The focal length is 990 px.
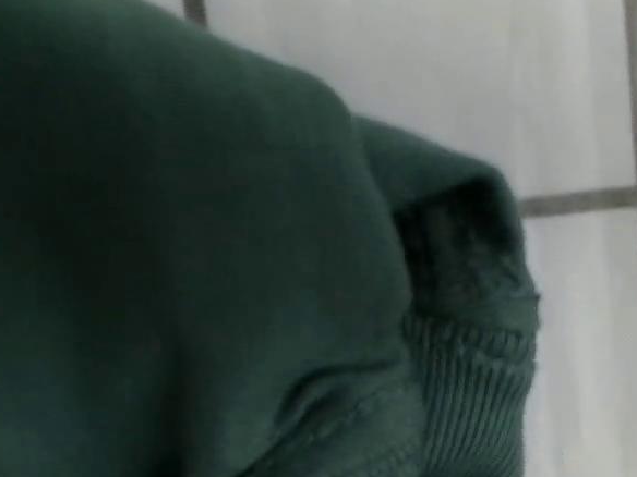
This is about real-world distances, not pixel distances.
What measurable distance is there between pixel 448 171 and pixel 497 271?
0.013 metres

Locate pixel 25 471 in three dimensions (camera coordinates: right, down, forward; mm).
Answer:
(-35, 28, 115)

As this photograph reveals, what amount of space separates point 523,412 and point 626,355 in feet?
0.049

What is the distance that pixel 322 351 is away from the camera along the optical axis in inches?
4.07

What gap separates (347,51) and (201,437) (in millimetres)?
46

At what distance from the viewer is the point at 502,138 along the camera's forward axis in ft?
0.372

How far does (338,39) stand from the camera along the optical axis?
11.2 centimetres

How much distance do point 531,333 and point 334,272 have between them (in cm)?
2.4

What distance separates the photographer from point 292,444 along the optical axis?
9.8 cm

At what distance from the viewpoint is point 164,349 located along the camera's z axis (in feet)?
0.355

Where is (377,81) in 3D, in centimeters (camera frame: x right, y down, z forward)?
(0.7, -1.8, 11.3)

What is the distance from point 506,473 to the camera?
0.110 m

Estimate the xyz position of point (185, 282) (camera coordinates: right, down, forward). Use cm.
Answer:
(-1.4, 0.5, 10.7)

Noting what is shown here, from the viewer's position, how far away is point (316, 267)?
106 millimetres

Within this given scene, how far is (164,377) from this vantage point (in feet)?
0.354

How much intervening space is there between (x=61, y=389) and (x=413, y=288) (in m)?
0.042

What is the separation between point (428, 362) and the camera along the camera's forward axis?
4.25 inches

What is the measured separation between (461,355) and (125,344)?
37 millimetres
